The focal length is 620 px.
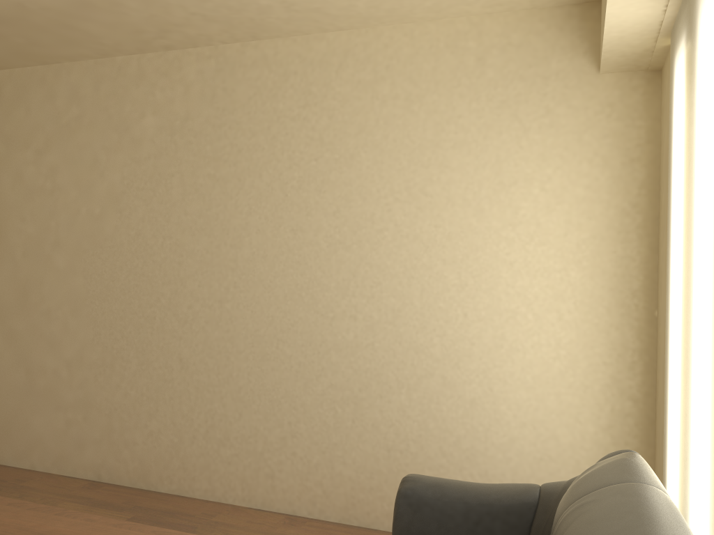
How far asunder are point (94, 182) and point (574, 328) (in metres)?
3.38

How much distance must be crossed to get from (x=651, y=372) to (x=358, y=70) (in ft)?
7.82

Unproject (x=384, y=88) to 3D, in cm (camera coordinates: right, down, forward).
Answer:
(17, -108, 373)

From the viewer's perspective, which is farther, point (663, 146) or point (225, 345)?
point (225, 345)

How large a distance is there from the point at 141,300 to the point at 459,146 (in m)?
2.37

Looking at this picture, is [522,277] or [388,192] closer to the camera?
[522,277]

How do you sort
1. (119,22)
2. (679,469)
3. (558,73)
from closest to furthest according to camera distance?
(679,469) < (558,73) < (119,22)

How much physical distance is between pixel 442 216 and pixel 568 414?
1280mm

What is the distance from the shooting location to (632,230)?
3229 millimetres

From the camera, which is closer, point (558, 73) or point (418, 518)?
point (418, 518)

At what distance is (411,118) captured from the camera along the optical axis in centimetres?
366

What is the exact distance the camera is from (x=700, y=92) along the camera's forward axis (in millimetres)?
2045

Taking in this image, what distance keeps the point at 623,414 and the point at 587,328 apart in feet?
1.54

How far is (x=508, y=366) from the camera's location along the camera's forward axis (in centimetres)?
340

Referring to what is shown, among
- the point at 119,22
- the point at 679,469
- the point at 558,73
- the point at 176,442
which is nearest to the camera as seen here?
the point at 679,469

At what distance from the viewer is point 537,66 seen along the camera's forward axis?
3.43 meters

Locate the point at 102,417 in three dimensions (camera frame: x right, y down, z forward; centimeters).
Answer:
(-177, 105, 431)

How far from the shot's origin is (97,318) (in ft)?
14.3

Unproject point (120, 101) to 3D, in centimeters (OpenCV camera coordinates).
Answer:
(-168, -118, 440)

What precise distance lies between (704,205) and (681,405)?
78 centimetres

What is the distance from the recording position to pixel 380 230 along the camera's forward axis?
369 centimetres

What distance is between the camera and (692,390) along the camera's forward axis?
2058 millimetres

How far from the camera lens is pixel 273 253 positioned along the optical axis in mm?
3925
